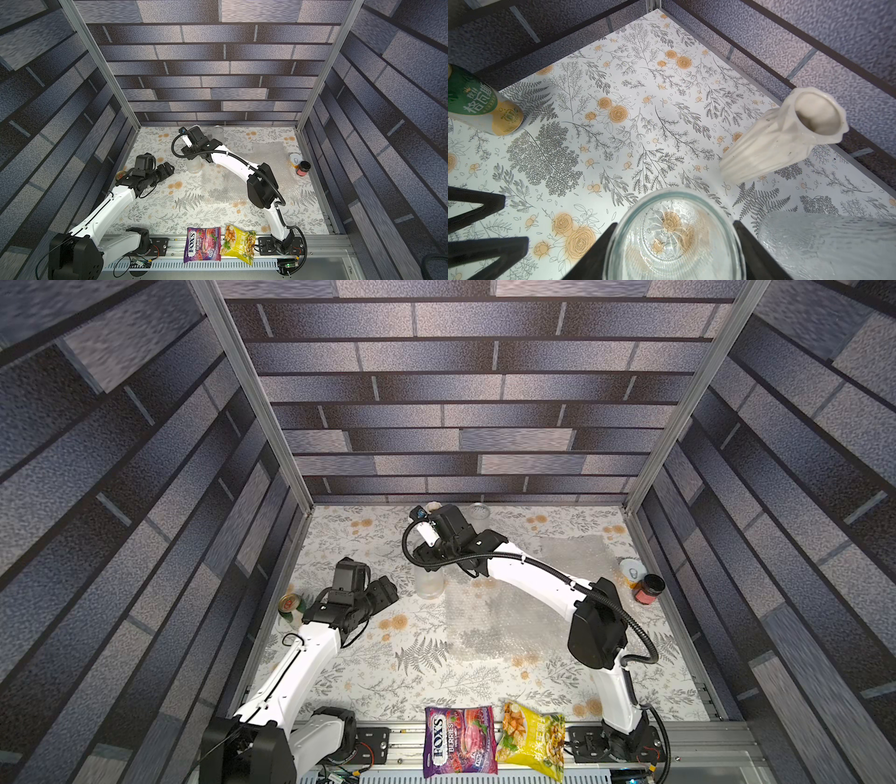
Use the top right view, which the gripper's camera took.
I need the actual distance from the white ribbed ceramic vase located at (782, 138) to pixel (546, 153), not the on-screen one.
0.367 m.

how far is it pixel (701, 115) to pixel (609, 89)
0.210 m.

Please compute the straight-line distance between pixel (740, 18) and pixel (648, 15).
0.254 m.

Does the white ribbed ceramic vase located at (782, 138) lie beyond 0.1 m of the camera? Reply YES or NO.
YES.

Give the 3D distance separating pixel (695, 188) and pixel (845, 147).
0.354 m.

